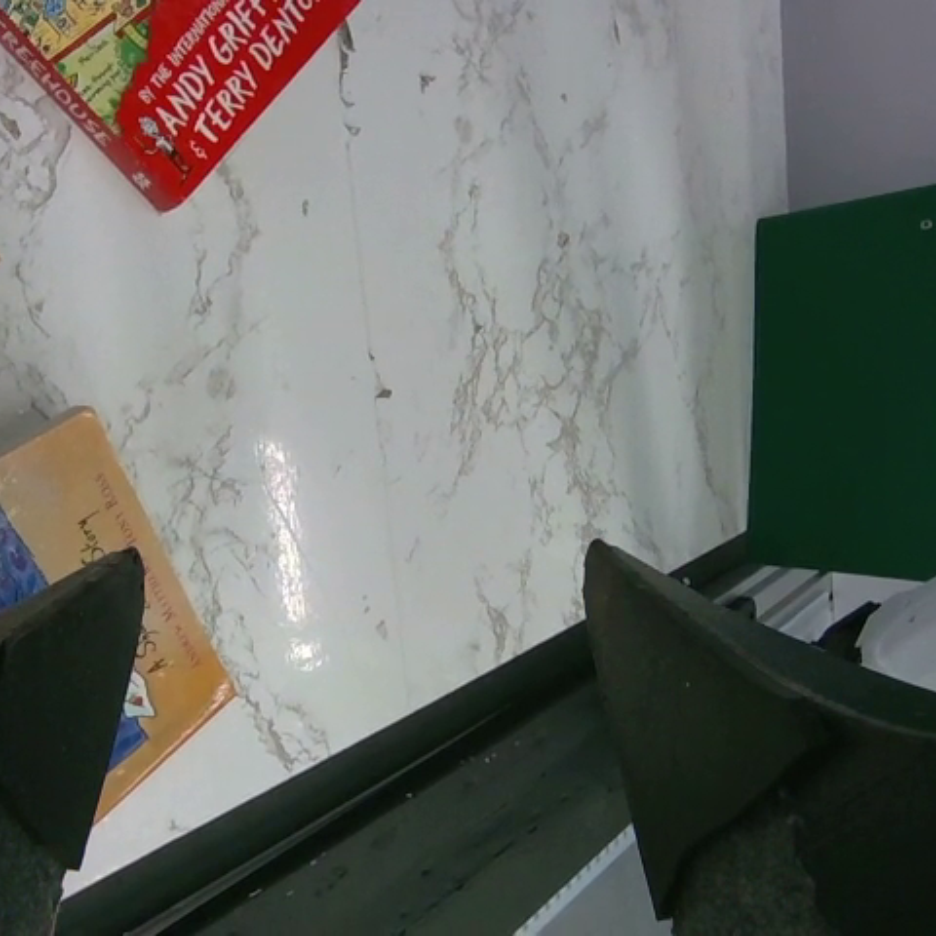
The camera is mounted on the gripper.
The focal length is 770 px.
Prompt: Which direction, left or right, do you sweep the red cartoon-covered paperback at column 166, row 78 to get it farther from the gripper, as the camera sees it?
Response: left

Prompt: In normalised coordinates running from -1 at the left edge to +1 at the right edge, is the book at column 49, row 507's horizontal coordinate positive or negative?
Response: negative

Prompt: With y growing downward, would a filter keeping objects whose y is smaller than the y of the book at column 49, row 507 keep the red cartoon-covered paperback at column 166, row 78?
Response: yes

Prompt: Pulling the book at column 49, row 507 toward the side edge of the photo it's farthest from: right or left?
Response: right

